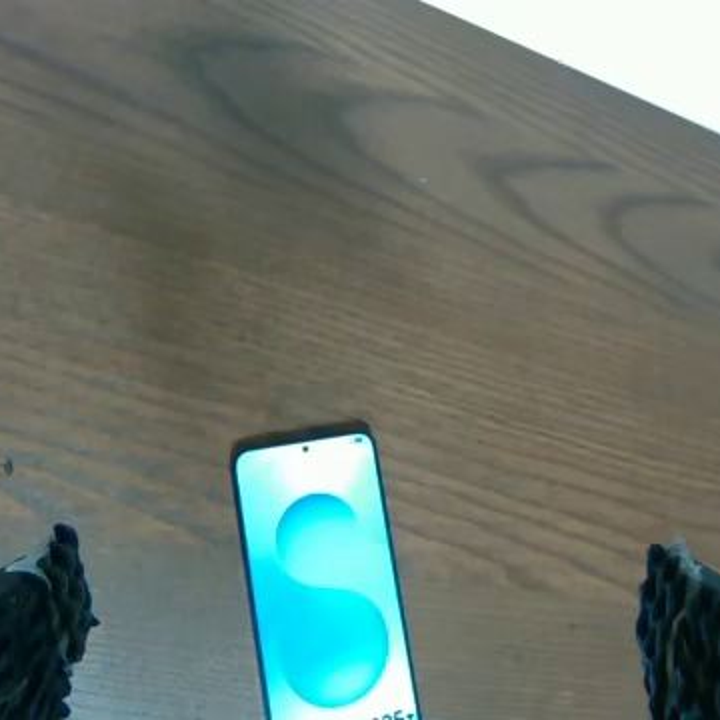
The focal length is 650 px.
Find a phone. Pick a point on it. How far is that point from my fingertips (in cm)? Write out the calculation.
Where the fingertips would meet: pixel (364, 590), depth ≈ 9.5 cm
Phone: pixel (337, 673), depth ≈ 31.1 cm
Forward = object depth − fingertip depth = 31.1 − 9.5 = 21.6 cm
Right of the fingertips ≈ -1.5 cm
Down from the fingertips ≈ 11.6 cm
Total distance = √(forward² + right² + down²) = √(21.6² + (-1.5)² + 11.6²) = 24.6 cm
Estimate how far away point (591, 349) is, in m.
0.41
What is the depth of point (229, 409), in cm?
32.6
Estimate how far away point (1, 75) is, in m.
0.32
